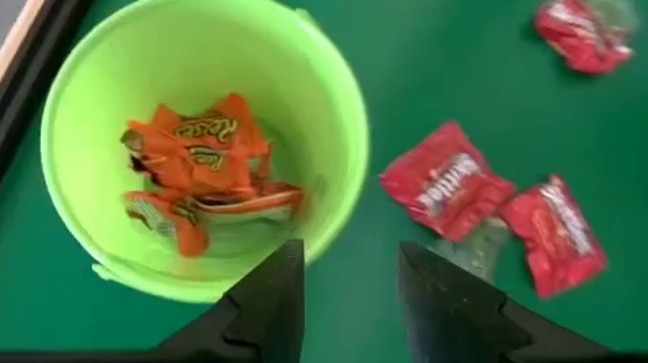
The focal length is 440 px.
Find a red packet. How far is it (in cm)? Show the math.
Position in the image: (542, 214)
Endpoints: (528, 190), (576, 284)
Size in pixels = sqrt((576 - 528)^2 + (284 - 190)^2) = 106 px
Physical size: about 8.1 cm
Distance from the camera = focal length * physical size / size in pixels = 440 * 8.1 / 106 = 33.6 cm
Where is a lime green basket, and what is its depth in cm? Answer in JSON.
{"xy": [205, 42], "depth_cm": 24.5}
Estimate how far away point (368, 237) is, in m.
0.320
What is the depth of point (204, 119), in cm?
27.7
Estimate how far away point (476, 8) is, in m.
0.375
